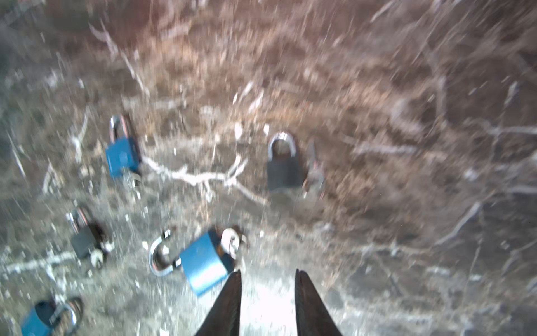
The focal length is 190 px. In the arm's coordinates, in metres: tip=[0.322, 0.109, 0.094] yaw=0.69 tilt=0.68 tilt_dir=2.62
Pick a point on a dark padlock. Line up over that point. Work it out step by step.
Dark padlock: at (283, 170)
Where the gripper would land: (288, 248)
Offset right in the image ≈ -0.001 m
Offset up in the image ≈ 0.065 m
Image right, in the arm's axes = (cos(yaw), sin(yaw)) = (cos(0.69), sin(0.69)) = (0.771, 0.637)
Image up, in the arm's axes = (-sin(yaw), cos(yaw)) = (-0.637, 0.771)
Move = offset right × image right + offset up × image up = -0.001 × (0.771, 0.637) + 0.065 × (-0.637, 0.771) = (-0.042, 0.049) m
Target = tip + move = (0.322, 0.109) + (-0.042, 0.049) = (0.280, 0.158) m
Distance to move = √((-0.042)² + 0.049²) = 0.065 m
Lined up before the move (within 0.02 m)? 0.065 ≥ 0.02, so no
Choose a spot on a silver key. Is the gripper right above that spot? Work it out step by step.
Silver key: at (231, 239)
Where the gripper would land: (288, 248)
Offset right in the image ≈ -0.055 m
Offset up in the image ≈ 0.006 m
Image right, in the arm's axes = (cos(yaw), sin(yaw)) = (cos(0.69), sin(0.69)) = (0.771, 0.637)
Image up, in the arm's axes = (-sin(yaw), cos(yaw)) = (-0.637, 0.771)
Move = offset right × image right + offset up × image up = -0.055 × (0.771, 0.637) + 0.006 × (-0.637, 0.771) = (-0.046, -0.030) m
Target = tip + move = (0.322, 0.109) + (-0.046, -0.030) = (0.276, 0.079) m
Distance to move = √((-0.046)² + (-0.030)²) = 0.055 m
Lined up (within 0.02 m)? 0.055 ≥ 0.02, so no
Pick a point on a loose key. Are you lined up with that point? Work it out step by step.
Loose key: at (315, 171)
Where the gripper would land: (288, 248)
Offset right in the image ≈ 0.027 m
Offset up in the image ≈ 0.064 m
Image right, in the arm's axes = (cos(yaw), sin(yaw)) = (cos(0.69), sin(0.69)) = (0.771, 0.637)
Image up, in the arm's axes = (-sin(yaw), cos(yaw)) = (-0.637, 0.771)
Move = offset right × image right + offset up × image up = 0.027 × (0.771, 0.637) + 0.064 × (-0.637, 0.771) = (-0.020, 0.067) m
Target = tip + move = (0.322, 0.109) + (-0.020, 0.067) = (0.302, 0.176) m
Distance to move = √((-0.020)² + 0.067²) = 0.070 m
Lined up (within 0.02 m)? 0.070 ≥ 0.02, so no
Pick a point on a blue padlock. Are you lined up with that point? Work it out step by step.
Blue padlock: at (203, 261)
Where the gripper would land: (288, 248)
Offset right in the image ≈ -0.078 m
Offset up in the image ≈ -0.012 m
Image right, in the arm's axes = (cos(yaw), sin(yaw)) = (cos(0.69), sin(0.69)) = (0.771, 0.637)
Image up, in the arm's axes = (-sin(yaw), cos(yaw)) = (-0.637, 0.771)
Move = offset right × image right + offset up × image up = -0.078 × (0.771, 0.637) + (-0.012) × (-0.637, 0.771) = (-0.052, -0.059) m
Target = tip + move = (0.322, 0.109) + (-0.052, -0.059) = (0.270, 0.050) m
Distance to move = √((-0.052)² + (-0.059)²) = 0.079 m
Lined up (within 0.02 m)? 0.079 ≥ 0.02, so no
